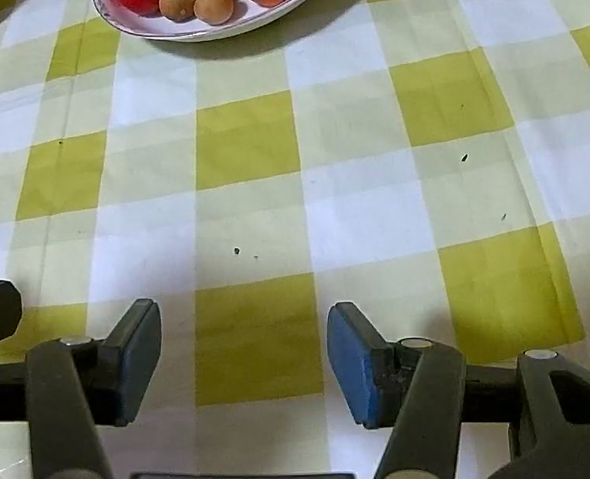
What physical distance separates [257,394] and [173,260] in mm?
80

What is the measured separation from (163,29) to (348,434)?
0.264m

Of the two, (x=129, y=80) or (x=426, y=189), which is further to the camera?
(x=129, y=80)

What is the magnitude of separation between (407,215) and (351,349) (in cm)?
15.4

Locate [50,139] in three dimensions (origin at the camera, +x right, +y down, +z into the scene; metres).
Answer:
(-0.150, -0.061, 0.328)

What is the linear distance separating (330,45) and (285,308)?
0.524ft

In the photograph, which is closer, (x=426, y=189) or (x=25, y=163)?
(x=426, y=189)

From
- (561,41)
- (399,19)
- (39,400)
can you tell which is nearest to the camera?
(39,400)

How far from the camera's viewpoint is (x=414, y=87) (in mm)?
294

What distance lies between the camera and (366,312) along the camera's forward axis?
0.243 meters

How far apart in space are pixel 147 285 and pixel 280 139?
0.331 feet

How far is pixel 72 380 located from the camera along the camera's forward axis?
0.080 meters

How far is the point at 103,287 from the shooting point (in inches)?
10.71

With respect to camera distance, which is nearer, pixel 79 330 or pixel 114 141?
pixel 79 330

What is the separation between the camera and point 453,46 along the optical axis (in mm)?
300

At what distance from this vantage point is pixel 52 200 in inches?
12.00

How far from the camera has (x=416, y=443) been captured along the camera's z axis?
71 millimetres

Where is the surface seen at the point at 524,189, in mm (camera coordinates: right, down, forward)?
(107, -21, 253)

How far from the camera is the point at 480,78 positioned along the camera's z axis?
0.288m

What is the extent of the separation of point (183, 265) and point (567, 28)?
248 mm

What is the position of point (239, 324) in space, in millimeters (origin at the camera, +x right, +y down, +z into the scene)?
(-24, 38, 251)

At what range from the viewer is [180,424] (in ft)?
0.764

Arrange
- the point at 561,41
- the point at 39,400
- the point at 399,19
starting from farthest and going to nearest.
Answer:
1. the point at 399,19
2. the point at 561,41
3. the point at 39,400
